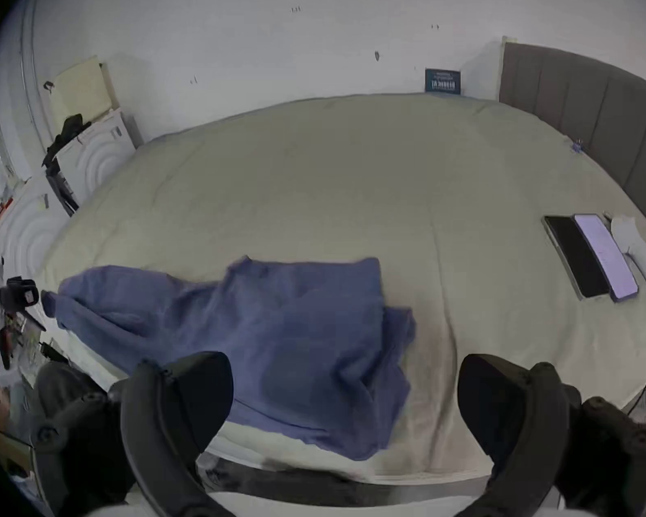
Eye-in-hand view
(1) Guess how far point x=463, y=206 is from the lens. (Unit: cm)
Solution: Around 27.9 cm.
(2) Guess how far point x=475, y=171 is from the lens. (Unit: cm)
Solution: Around 32.3 cm.
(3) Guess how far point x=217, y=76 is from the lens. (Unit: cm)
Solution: Around 88.5 cm.
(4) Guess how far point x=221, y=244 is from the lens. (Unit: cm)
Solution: Around 31.2 cm.
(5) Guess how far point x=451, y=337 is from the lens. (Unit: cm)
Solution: Around 18.2 cm.
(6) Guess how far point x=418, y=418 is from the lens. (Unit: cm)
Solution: Around 14.9 cm.
